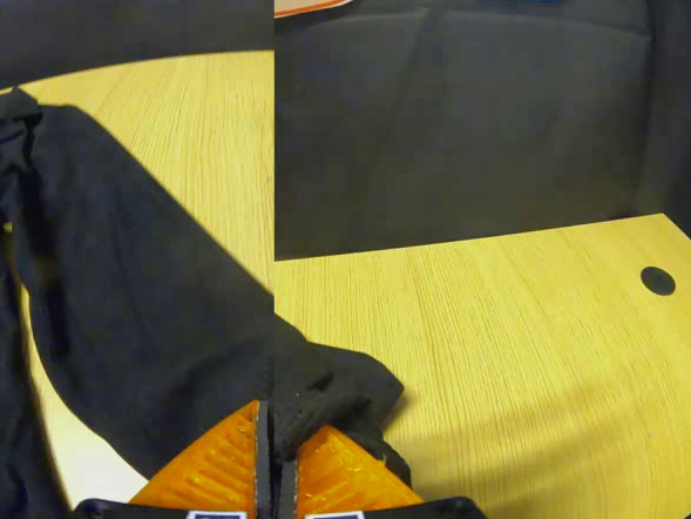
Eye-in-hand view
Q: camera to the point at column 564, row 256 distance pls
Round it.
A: Maybe 42 cm.
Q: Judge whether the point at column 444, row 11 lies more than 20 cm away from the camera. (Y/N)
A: Y.
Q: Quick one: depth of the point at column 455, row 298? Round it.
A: Depth: 39 cm.
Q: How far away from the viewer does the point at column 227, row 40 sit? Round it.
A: Estimated at 38 cm.
